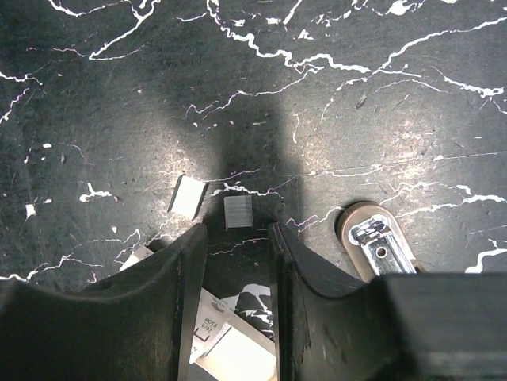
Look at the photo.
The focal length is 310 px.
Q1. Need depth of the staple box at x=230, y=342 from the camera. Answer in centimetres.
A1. 15cm

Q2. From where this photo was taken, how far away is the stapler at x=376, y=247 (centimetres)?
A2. 14cm

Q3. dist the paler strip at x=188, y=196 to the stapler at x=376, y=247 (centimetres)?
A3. 9cm

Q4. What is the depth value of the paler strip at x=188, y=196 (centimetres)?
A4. 15cm

